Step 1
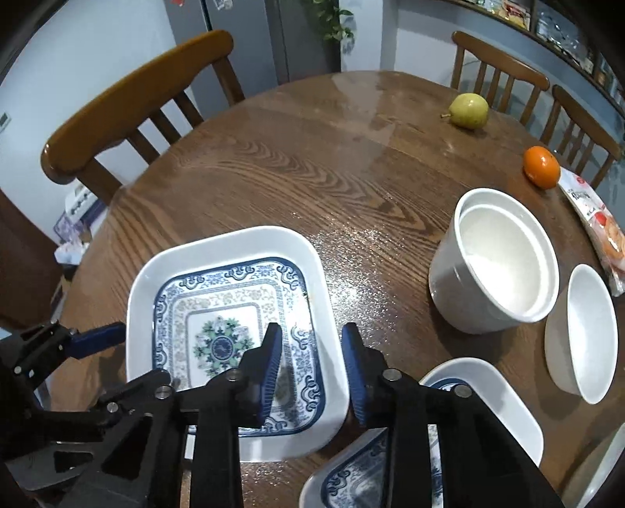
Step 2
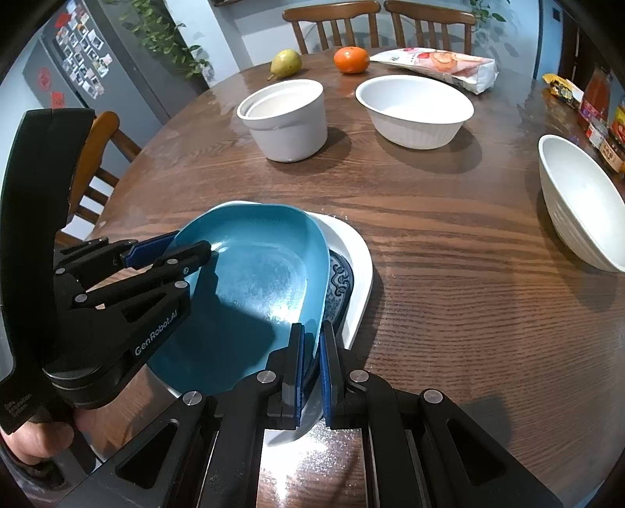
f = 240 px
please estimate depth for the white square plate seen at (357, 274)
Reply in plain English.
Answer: The white square plate seen at (357, 274) is at a depth of 13.1 centimetres.
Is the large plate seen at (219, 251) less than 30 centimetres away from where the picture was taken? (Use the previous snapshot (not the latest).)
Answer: yes
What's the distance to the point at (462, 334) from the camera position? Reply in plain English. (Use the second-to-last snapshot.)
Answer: Measured from the camera, the point at (462, 334) is 13.9 centimetres away.
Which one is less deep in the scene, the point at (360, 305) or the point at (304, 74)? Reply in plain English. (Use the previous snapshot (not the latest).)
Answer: Of the two, the point at (360, 305) and the point at (304, 74), the one nearest the camera is the point at (360, 305).
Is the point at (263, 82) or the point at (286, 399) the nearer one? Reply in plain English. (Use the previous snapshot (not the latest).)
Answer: In the depth comparison of the point at (263, 82) and the point at (286, 399), the closer one is the point at (286, 399).
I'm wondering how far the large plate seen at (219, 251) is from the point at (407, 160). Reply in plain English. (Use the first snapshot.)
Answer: The estimated distance from the large plate seen at (219, 251) to the point at (407, 160) is 20.2 centimetres.
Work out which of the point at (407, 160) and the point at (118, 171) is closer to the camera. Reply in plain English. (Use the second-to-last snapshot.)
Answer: Between the point at (407, 160) and the point at (118, 171), the one more in the foreground is the point at (407, 160).
